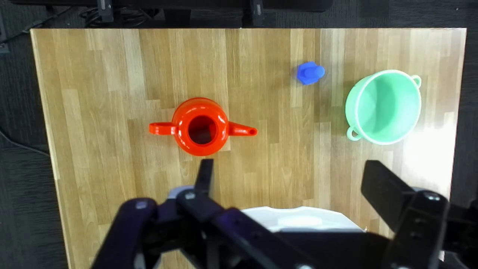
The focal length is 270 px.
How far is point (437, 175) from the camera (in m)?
0.702
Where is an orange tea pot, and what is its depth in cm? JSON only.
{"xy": [185, 140], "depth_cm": 48.4}
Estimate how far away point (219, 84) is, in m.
0.559
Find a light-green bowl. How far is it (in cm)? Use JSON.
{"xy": [390, 108], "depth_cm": 62.2}
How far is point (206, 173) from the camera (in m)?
0.136
